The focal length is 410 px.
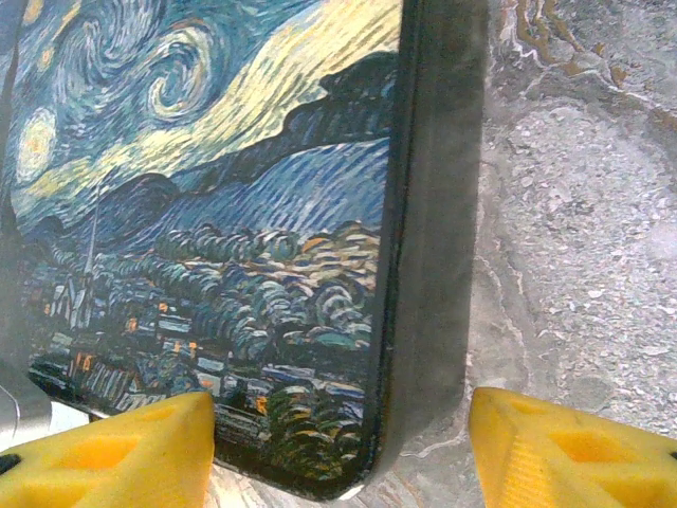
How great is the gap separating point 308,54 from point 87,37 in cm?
11.4

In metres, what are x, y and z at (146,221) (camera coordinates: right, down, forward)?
(-0.060, -0.010, 0.128)

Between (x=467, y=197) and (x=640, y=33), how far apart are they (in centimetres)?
8.0

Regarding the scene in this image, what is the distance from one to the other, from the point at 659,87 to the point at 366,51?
0.111 m

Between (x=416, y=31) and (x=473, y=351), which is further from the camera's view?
(x=473, y=351)

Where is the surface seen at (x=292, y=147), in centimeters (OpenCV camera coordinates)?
(-1.2, -2.6, 10.1)

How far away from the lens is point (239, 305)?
10.3 centimetres

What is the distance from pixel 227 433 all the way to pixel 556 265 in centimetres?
11.8

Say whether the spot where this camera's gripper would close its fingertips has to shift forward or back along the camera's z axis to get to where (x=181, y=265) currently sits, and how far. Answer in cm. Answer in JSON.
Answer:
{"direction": "forward", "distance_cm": 2.4}

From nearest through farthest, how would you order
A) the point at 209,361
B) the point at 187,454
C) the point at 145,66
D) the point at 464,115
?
the point at 187,454, the point at 209,361, the point at 145,66, the point at 464,115

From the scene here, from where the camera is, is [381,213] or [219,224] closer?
[381,213]

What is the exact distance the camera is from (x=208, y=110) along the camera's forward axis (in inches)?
4.67

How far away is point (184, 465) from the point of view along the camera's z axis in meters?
0.077

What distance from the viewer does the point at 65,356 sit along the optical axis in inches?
5.65

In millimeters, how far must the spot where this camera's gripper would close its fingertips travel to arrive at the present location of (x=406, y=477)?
83

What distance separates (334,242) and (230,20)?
0.077 meters

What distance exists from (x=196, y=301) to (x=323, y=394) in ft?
0.152

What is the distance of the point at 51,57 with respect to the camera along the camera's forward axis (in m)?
0.174

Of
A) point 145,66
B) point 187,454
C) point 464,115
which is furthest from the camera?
point 464,115

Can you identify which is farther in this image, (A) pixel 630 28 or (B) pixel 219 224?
(A) pixel 630 28

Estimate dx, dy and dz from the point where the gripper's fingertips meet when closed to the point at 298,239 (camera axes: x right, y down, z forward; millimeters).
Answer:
(-11, -39, 3)

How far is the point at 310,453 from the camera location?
87 millimetres

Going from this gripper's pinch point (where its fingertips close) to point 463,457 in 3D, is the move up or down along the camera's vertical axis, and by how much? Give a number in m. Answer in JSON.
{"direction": "down", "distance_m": 0.037}

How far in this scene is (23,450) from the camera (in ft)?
0.219

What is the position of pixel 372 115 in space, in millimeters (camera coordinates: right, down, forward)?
(7, -30, 90)

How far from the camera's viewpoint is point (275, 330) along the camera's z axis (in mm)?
97

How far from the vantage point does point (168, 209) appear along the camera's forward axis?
0.123 m
